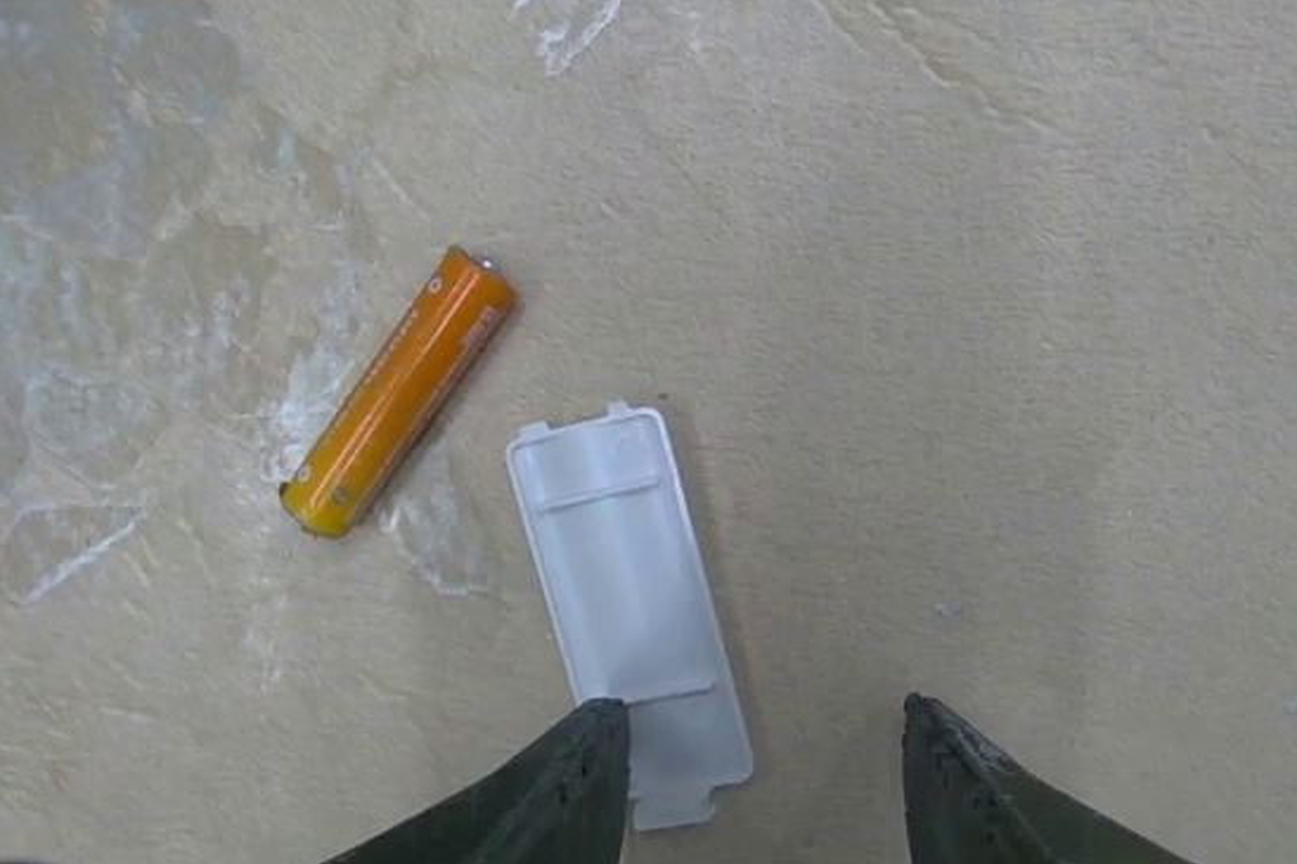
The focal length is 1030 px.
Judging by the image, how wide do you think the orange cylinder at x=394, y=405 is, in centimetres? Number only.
1.1
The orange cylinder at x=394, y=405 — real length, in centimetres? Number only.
4.4
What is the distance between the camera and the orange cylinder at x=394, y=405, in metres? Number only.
0.139
